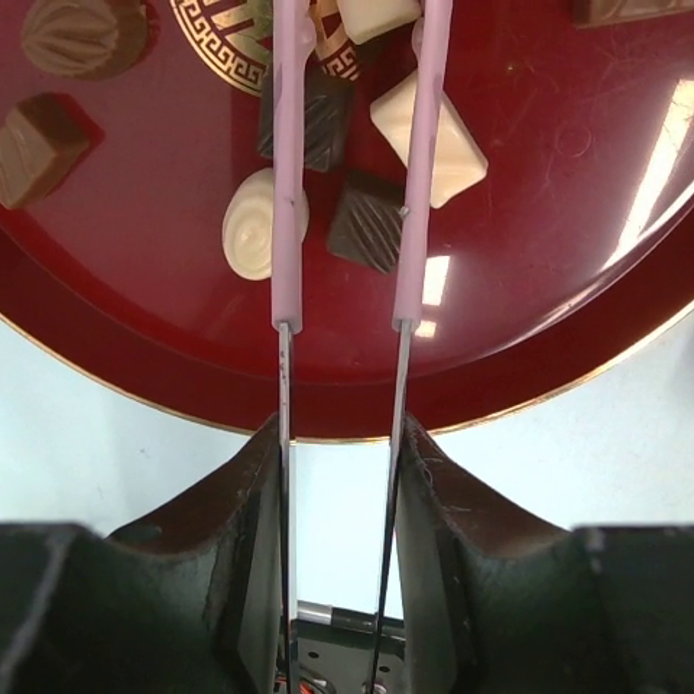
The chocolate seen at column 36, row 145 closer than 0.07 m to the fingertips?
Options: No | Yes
No
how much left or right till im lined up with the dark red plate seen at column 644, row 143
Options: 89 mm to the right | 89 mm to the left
89 mm to the right
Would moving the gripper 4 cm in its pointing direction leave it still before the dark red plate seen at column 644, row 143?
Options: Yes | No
Yes
